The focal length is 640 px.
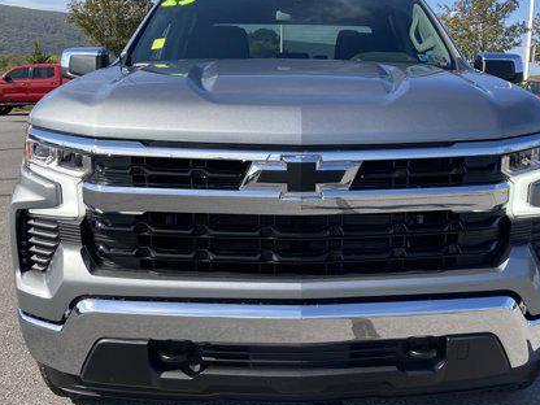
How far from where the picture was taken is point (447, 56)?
10.8ft

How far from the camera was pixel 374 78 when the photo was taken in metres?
2.44

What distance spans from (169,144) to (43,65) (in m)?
25.3

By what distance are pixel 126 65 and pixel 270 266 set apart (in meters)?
1.52

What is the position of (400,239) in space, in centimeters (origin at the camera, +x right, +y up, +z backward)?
(42, -12, -203)

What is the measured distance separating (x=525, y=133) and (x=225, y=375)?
1.29 metres

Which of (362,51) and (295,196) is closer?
(295,196)

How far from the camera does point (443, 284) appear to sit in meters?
2.01

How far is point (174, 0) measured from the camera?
12.4 ft

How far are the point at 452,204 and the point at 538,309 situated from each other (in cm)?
51

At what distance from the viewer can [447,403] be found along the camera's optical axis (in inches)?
107

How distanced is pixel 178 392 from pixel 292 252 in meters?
0.60

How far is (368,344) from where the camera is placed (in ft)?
6.60

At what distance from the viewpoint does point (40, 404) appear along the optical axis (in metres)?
2.81

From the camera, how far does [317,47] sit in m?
3.37

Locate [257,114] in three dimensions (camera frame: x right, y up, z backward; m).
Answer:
(-0.04, 0.27, -2.00)

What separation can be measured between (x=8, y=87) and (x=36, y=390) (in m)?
24.2

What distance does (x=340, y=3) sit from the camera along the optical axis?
3.70 m

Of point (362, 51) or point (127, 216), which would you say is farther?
point (362, 51)

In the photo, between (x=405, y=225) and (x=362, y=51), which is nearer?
(x=405, y=225)

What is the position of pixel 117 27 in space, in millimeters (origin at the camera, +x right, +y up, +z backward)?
(-9545, 10996, -41001)
